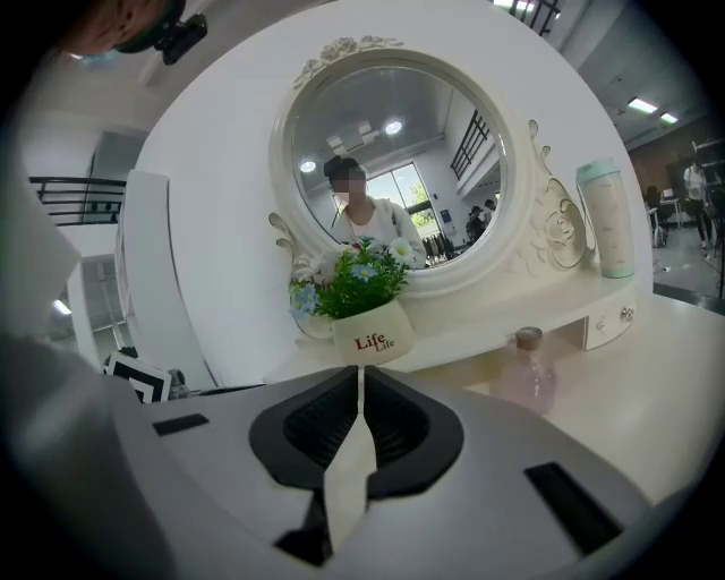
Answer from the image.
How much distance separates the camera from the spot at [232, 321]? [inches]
19.2 inches
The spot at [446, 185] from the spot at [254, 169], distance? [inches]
19.0 inches
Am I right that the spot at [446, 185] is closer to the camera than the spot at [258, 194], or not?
yes
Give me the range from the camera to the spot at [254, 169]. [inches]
14.5 inches
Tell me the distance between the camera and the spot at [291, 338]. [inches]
16.7 inches
